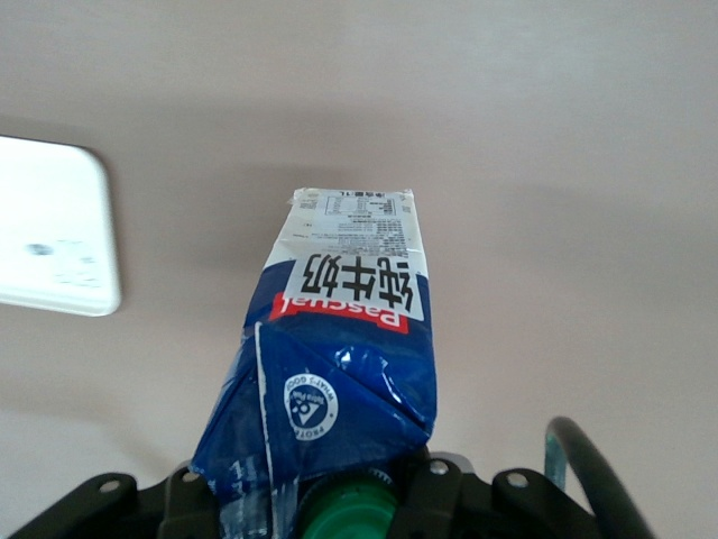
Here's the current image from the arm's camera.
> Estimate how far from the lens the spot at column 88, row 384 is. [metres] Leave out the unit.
0.637
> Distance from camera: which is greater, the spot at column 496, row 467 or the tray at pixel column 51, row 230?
spot at column 496, row 467
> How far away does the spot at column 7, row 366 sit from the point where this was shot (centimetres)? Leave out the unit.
63.8
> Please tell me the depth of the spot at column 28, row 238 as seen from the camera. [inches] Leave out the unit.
21.3
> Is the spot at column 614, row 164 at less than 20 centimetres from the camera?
nope
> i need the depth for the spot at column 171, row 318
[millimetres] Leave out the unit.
575
